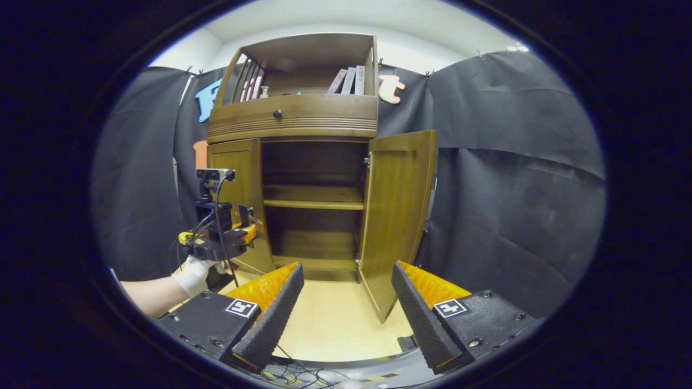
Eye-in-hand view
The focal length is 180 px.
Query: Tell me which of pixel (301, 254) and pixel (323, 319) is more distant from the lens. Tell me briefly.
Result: Pixel (301, 254) is the farther one.
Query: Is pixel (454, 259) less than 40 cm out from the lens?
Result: no
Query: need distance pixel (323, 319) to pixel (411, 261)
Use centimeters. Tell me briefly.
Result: They're about 41.7 cm apart.
